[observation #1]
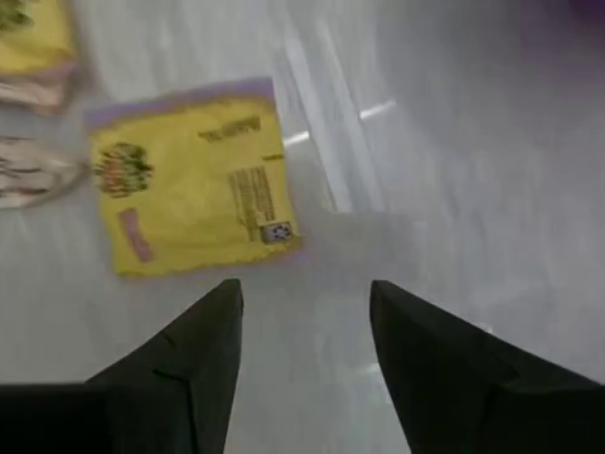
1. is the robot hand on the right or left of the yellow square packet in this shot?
Right.
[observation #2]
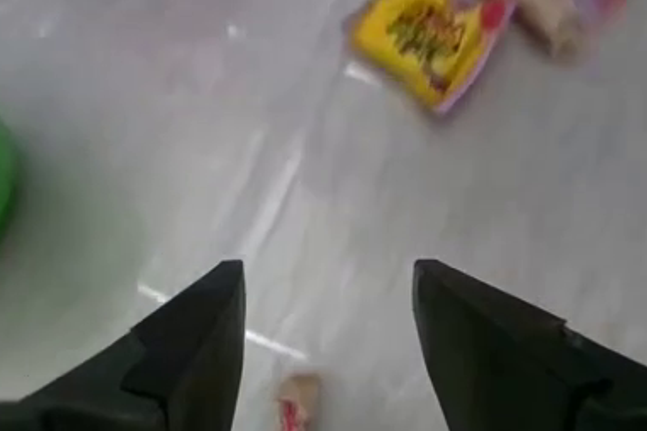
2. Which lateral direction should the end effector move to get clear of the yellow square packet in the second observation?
Left.
